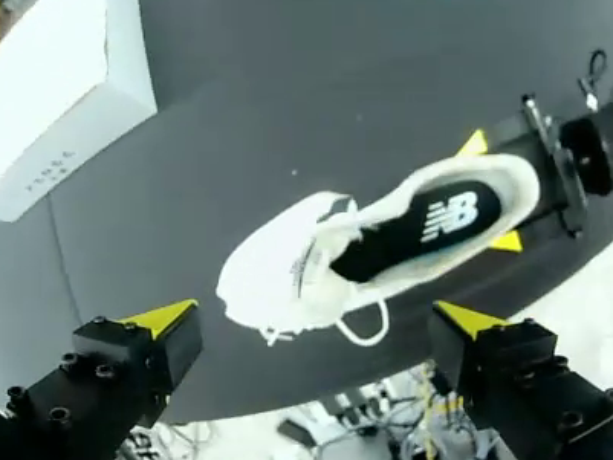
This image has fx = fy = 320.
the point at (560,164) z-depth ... 221 millimetres
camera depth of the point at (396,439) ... 914 millimetres
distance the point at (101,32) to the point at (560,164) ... 488 millimetres
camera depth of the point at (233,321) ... 339 millimetres
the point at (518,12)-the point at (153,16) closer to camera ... the point at (518,12)
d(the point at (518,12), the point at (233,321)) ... 522 millimetres
